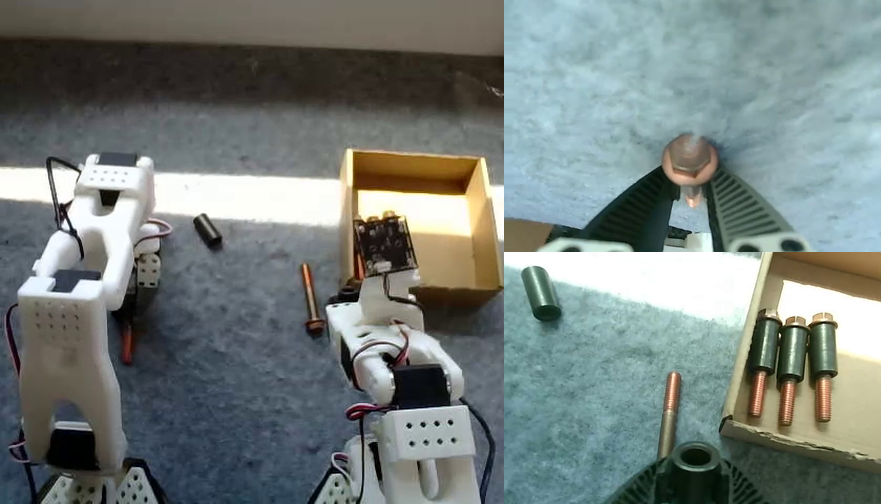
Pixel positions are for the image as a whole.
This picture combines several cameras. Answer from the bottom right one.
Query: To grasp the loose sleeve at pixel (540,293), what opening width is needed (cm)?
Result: Close to 1.9 cm.
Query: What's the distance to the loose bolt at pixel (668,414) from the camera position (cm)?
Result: About 19.1 cm.
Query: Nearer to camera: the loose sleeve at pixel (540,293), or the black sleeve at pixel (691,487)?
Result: I'd say the black sleeve.
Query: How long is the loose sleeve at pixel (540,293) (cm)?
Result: 3.7 cm, roughly.
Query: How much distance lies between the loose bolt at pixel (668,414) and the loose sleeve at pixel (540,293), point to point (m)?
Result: roughly 0.119 m
